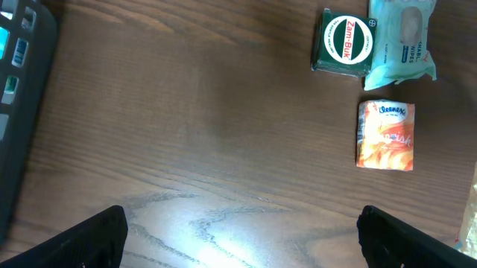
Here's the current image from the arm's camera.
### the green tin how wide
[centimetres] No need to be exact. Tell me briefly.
The green tin: about 6 centimetres.

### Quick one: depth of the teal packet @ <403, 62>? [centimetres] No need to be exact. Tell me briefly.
Estimated at 26 centimetres.

